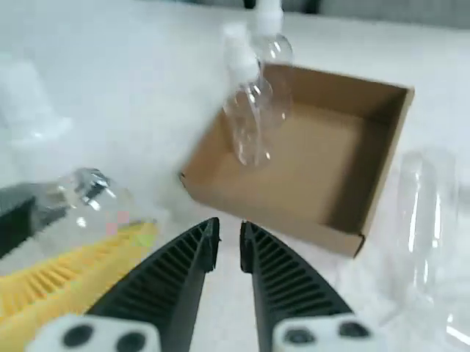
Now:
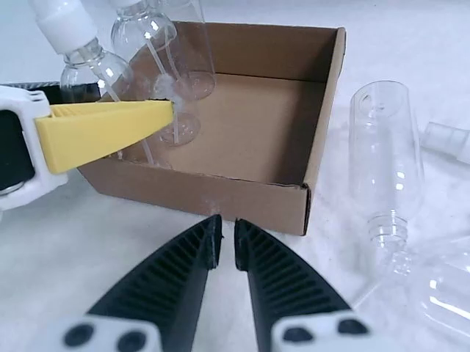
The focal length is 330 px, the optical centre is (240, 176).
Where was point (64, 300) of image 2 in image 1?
hidden
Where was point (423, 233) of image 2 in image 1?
[448, 275]
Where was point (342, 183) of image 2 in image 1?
[388, 223]
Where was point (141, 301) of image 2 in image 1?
on the gripper
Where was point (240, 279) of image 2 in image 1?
hidden
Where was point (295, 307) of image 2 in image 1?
on the gripper
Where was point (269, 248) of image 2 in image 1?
on the gripper
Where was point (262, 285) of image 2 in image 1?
on the gripper
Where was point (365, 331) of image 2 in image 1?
on the gripper
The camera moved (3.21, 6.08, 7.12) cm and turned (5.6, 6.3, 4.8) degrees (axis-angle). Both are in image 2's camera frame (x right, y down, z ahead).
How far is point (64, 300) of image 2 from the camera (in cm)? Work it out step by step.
In image 1: hidden, so can't triangulate
Depth by eye ≈ 22.3 cm
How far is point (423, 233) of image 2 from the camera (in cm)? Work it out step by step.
In image 1: (448, 275)
Lens distortion: small
With the camera's turn undone = (448, 275) rotated by (-5.6, -6.3, -4.8) degrees = (414, 288)
Disparity in y = 288 - 233 = 55 px
Pixels from centre = 288 - 176 = 112 px
Depth = (focal length · move down - pixels from centre · move ahead) / disparity = (330 · 6.08 - 112 · 7.12) / 55 = (2006.4 - 797.44) / 55 = 1208.96 / 55 = 22.0 cm
